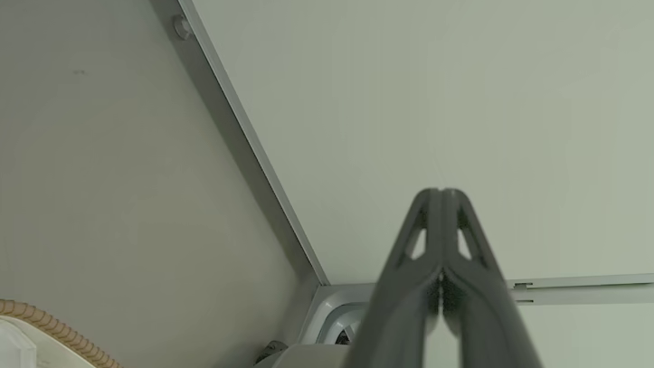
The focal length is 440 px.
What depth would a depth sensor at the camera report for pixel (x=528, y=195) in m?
About 0.649 m
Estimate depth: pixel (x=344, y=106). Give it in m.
About 0.661 m
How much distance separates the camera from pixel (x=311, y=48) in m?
About 0.626 m
